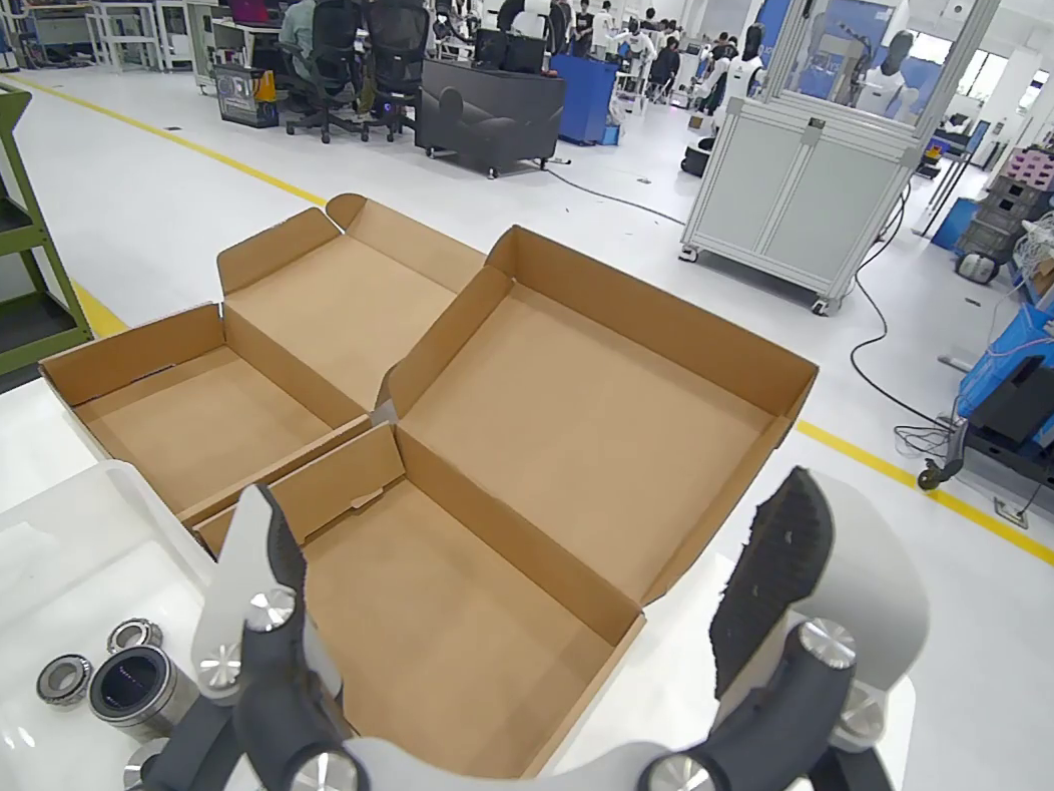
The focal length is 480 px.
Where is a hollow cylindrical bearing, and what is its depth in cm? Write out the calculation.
Position in the image: (133, 631)
Edge pixels: (108, 638), (160, 630)
Apparent size = sqrt((160 - 108)**2 + (638 - 630)**2) = 53 px
True size ~ 3.9 cm
Depth = focal length * true size / apparent size = 480 * 3.9 / 53 = 35.3 cm
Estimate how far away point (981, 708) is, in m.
1.02
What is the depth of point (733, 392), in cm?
42.5
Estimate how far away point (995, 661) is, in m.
1.12
